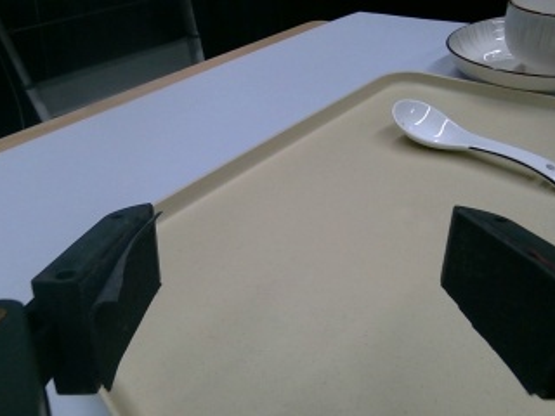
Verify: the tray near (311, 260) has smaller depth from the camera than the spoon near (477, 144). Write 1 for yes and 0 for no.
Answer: 1
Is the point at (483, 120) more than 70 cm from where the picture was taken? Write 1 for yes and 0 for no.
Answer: 0
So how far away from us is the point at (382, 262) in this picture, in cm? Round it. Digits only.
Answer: 21
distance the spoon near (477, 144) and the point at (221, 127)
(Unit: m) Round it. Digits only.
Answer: 0.22
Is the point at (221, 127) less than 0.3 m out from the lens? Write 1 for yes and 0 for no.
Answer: 0
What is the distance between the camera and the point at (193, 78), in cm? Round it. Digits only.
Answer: 48
